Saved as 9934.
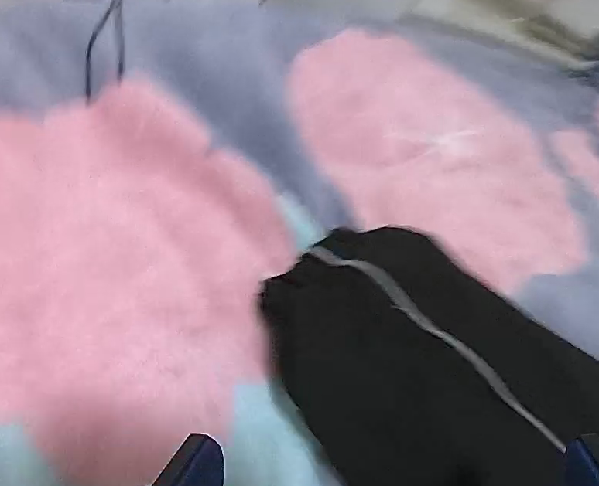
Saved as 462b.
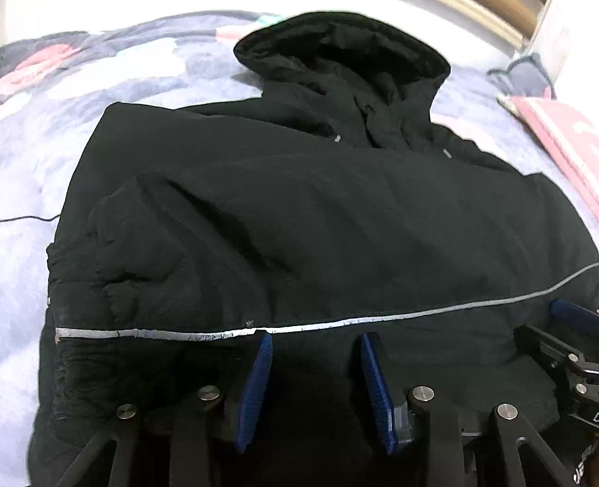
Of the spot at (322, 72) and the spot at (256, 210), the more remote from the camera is the spot at (322, 72).
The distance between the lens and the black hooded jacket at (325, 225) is 5 inches.
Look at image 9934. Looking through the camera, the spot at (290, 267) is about 8 inches away.
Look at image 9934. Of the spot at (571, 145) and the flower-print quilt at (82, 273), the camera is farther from the spot at (571, 145).
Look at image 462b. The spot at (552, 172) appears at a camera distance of 16 inches.
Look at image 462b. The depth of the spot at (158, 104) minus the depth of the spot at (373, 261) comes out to 5 inches.
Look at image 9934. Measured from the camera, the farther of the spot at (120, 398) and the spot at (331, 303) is the spot at (331, 303).
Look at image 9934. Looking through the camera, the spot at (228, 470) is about 6 inches away.
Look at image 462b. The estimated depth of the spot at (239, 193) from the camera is 5 inches.
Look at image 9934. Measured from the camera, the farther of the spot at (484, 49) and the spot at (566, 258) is the spot at (484, 49).
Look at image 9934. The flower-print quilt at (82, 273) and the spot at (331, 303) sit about 4 inches from each other.
